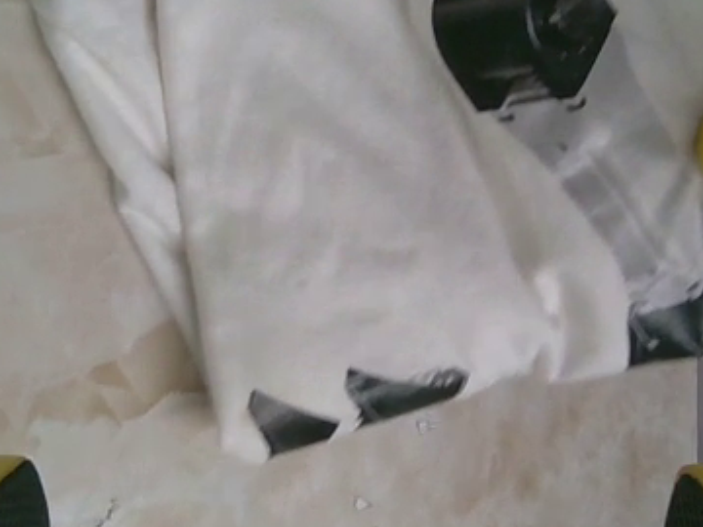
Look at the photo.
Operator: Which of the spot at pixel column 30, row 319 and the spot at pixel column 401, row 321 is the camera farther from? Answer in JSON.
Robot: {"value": "spot at pixel column 401, row 321"}
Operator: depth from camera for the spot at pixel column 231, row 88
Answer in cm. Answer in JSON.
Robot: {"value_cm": 23.4}
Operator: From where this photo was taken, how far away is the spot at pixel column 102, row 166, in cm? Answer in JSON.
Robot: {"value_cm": 22.9}
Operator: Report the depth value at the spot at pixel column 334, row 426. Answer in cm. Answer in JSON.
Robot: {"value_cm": 25.9}
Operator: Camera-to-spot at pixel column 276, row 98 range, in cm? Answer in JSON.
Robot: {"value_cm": 24.1}
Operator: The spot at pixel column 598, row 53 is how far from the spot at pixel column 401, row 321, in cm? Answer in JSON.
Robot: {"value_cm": 10.8}
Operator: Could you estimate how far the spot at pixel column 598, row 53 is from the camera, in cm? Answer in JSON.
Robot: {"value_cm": 24.5}
